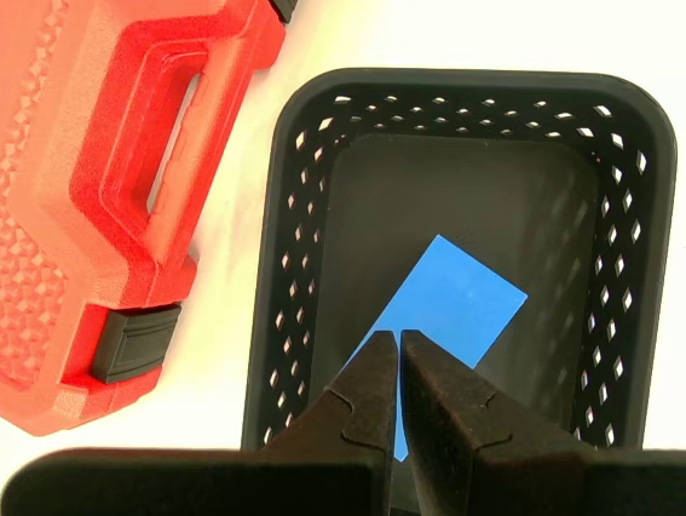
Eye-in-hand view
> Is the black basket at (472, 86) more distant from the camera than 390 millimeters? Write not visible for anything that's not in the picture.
Nope.
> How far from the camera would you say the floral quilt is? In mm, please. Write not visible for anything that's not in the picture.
not visible
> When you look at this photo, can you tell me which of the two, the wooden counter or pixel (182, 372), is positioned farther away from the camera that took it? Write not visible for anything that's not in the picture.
not visible
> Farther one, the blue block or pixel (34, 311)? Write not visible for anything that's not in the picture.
Pixel (34, 311).
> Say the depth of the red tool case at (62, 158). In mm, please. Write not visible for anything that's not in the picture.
201 millimeters.
